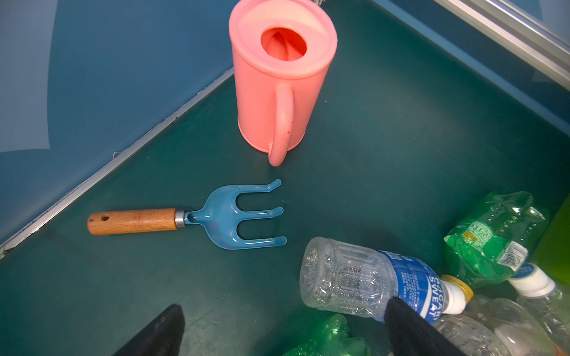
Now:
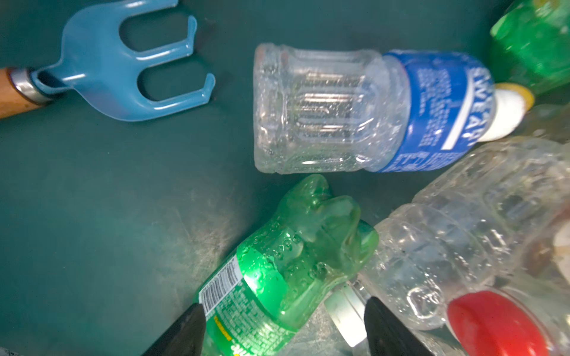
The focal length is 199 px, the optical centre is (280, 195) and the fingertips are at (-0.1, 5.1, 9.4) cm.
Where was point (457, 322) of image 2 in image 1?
out of view
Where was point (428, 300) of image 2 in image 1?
out of view
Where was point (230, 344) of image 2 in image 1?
out of view
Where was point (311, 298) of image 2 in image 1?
out of view
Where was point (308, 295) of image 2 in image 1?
out of view
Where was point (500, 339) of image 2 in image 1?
out of view
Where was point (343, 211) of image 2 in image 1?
[358, 348]
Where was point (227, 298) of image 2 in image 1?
out of view
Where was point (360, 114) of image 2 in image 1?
[371, 289]
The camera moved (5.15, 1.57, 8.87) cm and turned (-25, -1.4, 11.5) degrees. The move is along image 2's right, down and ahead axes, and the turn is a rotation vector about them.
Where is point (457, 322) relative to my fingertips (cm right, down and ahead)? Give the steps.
Same point in image 1: out of view, so can't triangulate
Estimated depth ≈ 10.3 cm
Right of the camera ≈ 9.2 cm
Down from the camera ≈ 6.1 cm
Offset = (right, down, depth) - fingertips = (9.2, 6.1, 10.3) - (-0.1, 5.1, 9.4) = (9.3, 1.0, 0.9) cm
Between the fingers? no
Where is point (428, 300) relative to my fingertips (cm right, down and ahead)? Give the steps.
Same point in image 1: out of view, so can't triangulate
Estimated depth ≈ 11.4 cm
Right of the camera ≈ 8.5 cm
Down from the camera ≈ 5.6 cm
Offset = (right, down, depth) - fingertips = (8.5, 5.6, 11.4) - (-0.1, 5.1, 9.4) = (8.6, 0.5, 2.0) cm
Between the fingers? no
